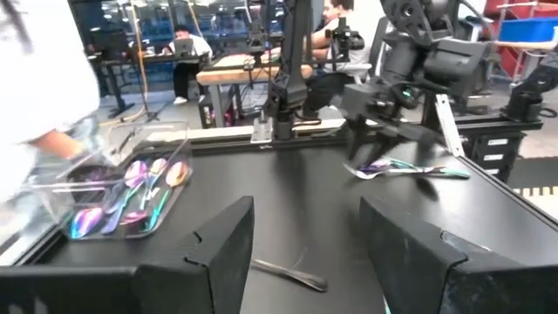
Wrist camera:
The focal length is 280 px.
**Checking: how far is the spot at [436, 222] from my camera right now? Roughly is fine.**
The camera is 16 inches from the spot at [436, 222].

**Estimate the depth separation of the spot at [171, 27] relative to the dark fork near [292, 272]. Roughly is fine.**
Approximately 141 inches.

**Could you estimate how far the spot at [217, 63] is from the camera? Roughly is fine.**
The camera is 86 inches from the spot at [217, 63].

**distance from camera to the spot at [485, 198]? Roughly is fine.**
18 inches or so.

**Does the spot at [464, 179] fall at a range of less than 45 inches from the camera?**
yes

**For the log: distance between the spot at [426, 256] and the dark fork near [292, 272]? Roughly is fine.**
roughly 12 inches

